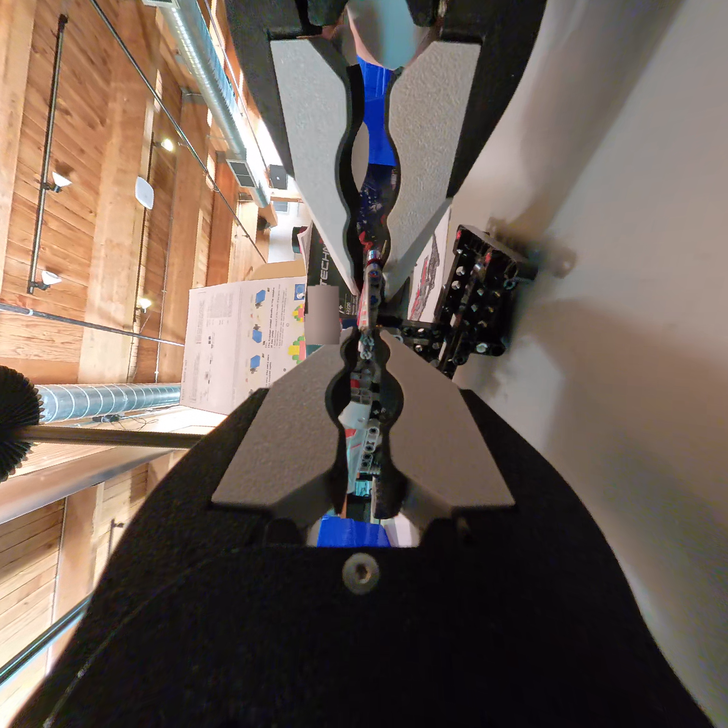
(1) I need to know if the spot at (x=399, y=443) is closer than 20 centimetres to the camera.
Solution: yes
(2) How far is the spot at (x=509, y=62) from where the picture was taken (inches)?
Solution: 3.4 inches
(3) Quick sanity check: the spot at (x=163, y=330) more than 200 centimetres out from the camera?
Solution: yes
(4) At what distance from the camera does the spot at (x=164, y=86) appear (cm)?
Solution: 401.3 centimetres
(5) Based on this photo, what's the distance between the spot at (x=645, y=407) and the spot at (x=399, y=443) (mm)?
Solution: 64 millimetres
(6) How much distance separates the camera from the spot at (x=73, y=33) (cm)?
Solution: 276.7 centimetres
